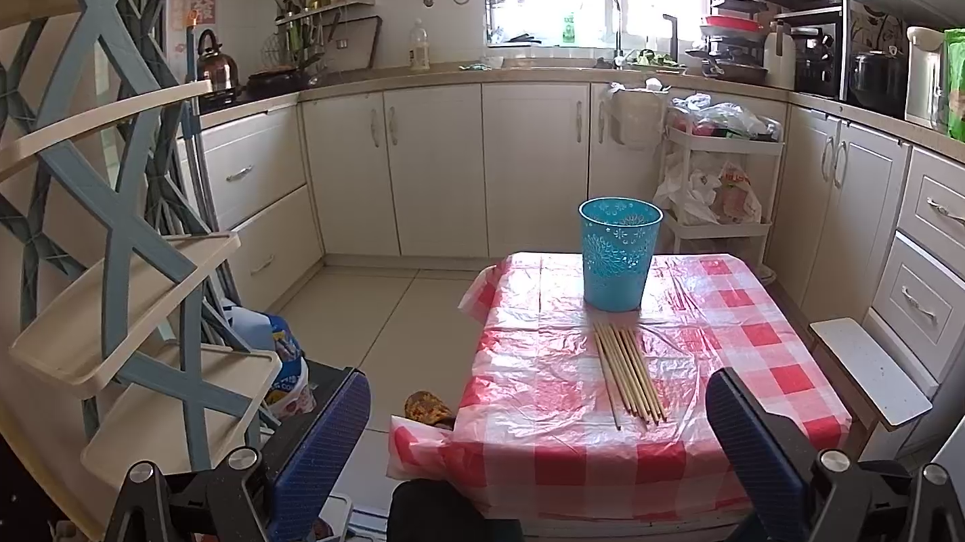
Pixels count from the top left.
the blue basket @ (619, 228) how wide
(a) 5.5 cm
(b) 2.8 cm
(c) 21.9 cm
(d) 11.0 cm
d
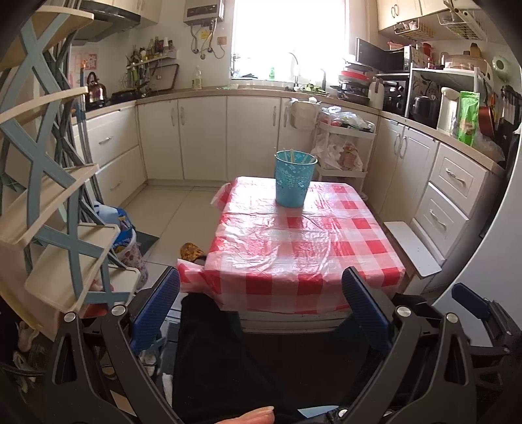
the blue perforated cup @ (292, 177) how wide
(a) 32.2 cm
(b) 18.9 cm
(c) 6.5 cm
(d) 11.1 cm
d
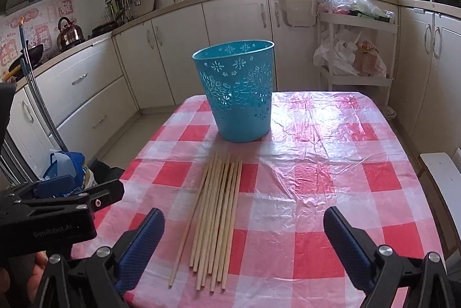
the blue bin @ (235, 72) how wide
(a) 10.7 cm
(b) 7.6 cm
a
